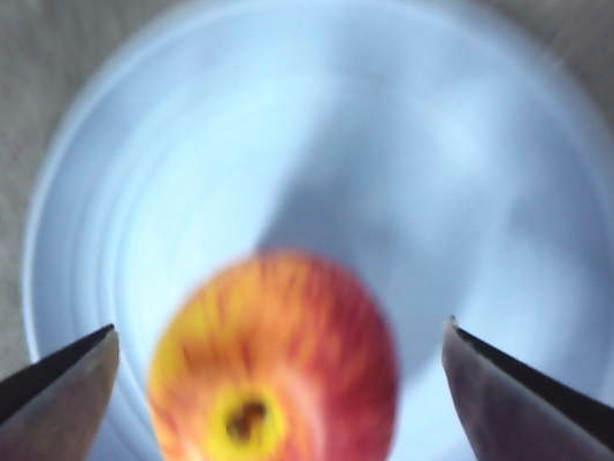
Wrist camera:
Prompt: Taking the point where the gripper's fingers meet when closed as the origin, give the x, y, z location of the apple in mm along the camera axes, x right, y down, z forward.
Response: (-2, 9, -5)

